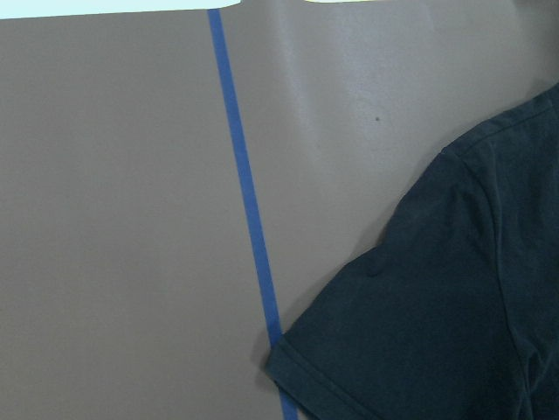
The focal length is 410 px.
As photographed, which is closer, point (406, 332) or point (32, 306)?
point (32, 306)

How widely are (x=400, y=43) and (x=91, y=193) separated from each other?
0.952 feet

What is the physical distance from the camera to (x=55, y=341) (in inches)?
10.25

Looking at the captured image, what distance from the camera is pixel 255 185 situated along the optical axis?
12.19 inches

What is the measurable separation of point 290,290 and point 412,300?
0.306 ft

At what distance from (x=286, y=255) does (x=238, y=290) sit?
0.043 metres

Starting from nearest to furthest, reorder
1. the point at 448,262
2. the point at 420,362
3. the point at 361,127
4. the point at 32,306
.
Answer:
the point at 32,306 < the point at 420,362 < the point at 448,262 < the point at 361,127

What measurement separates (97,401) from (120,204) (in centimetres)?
12.9

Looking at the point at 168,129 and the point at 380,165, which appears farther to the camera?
the point at 380,165

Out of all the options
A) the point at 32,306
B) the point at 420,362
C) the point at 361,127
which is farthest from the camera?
the point at 361,127

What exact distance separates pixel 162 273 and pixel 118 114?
12.4cm

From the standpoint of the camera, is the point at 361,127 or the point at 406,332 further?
the point at 361,127

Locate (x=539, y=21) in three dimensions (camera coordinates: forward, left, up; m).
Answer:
(0.405, -0.261, 0.192)

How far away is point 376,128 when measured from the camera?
0.342 metres

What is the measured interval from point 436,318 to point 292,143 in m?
0.173

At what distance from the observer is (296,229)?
1.010 ft

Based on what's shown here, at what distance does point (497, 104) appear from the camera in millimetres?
373

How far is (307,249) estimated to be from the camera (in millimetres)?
306

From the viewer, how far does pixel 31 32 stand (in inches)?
11.99

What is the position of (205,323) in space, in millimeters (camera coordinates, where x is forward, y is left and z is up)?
(280, 51, -76)

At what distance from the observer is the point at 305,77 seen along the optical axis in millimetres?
340

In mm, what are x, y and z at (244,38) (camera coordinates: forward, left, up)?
(337, 29, 144)

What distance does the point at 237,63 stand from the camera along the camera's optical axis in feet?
1.085
